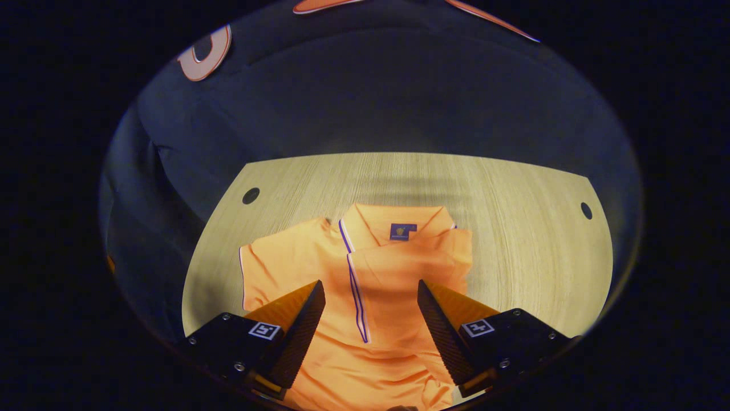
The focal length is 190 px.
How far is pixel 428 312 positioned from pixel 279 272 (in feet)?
0.85

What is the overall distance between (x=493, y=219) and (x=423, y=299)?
22.9 centimetres

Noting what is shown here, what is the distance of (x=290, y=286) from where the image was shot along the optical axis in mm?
258

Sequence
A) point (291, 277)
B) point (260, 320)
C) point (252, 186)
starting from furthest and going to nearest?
point (252, 186), point (291, 277), point (260, 320)

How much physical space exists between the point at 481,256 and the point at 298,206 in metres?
0.35

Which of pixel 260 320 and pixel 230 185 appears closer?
pixel 260 320

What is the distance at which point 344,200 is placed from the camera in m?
0.34

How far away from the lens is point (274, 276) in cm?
27.0

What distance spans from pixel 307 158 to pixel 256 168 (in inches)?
7.34

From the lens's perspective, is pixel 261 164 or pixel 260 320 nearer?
pixel 260 320

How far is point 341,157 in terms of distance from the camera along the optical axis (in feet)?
1.37

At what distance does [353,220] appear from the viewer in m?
0.29

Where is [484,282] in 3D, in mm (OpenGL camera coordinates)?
(176, -122, -210)

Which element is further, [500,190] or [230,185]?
[230,185]

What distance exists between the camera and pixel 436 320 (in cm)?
9.2

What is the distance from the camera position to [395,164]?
1.222ft

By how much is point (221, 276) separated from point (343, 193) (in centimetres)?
36.2

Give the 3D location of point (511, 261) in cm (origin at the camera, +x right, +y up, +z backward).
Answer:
(23.6, -9.3, -21.4)

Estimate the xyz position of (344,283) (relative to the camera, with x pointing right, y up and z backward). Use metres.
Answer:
(-0.032, -0.123, -0.250)

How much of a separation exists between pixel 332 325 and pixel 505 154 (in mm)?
508

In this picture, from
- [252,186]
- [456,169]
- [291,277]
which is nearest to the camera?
[291,277]

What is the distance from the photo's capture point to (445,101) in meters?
0.24

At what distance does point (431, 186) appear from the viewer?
0.33m
